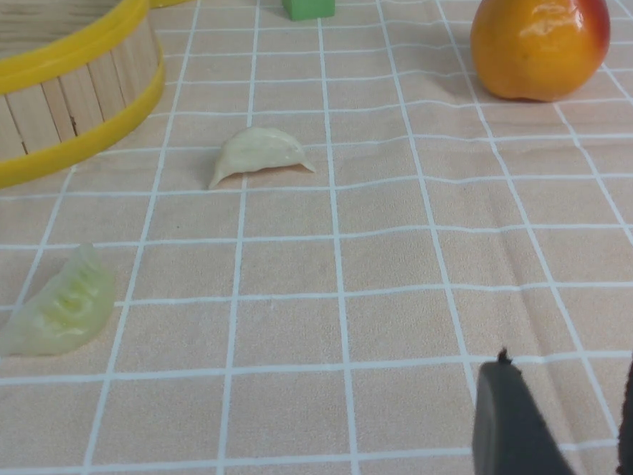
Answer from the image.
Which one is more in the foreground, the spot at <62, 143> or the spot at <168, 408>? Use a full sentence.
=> Of the spot at <62, 143> and the spot at <168, 408>, nearest the camera position is the spot at <168, 408>.
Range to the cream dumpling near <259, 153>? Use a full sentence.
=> The cream dumpling near <259, 153> has a depth from the camera of 35.1 cm.
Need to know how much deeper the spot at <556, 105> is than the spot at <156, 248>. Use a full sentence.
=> The distance from the camera to the spot at <556, 105> exceeds that to the spot at <156, 248> by 9.1 cm.
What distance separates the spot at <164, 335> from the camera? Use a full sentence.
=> From the viewpoint of this photo, the spot at <164, 335> is 28.0 cm away.
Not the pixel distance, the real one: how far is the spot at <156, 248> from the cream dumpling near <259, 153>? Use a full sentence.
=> The distance from the spot at <156, 248> to the cream dumpling near <259, 153> is 7.6 cm.
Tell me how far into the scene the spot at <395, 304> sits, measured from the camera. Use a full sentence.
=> The image puts the spot at <395, 304> at a depth of 29.0 cm.
